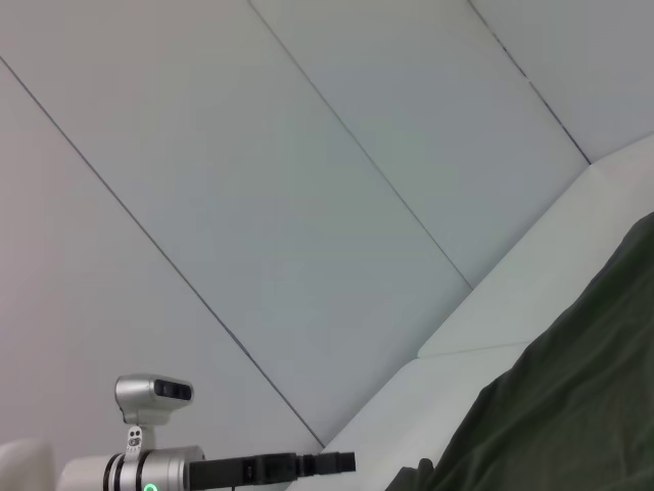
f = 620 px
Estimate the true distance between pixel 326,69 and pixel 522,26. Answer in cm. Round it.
39 cm.
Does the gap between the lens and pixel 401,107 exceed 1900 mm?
Nope.
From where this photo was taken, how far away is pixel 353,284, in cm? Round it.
103 cm.
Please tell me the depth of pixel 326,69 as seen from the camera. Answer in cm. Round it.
108 cm.
